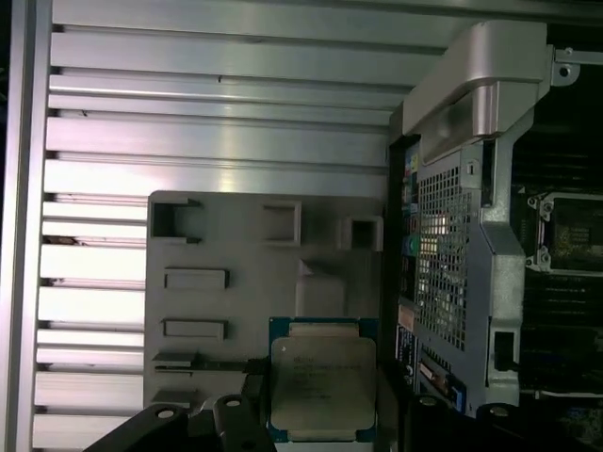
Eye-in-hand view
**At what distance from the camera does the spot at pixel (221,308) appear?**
34.2 centimetres

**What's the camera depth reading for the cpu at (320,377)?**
14.5 centimetres

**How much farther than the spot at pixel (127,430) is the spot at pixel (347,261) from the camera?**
25.6 centimetres

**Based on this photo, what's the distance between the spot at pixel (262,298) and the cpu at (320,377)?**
20.4 centimetres

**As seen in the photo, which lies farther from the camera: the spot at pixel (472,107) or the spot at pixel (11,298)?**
The spot at pixel (11,298)

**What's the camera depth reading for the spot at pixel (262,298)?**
34.4 centimetres

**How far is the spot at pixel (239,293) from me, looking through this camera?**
34.4 centimetres

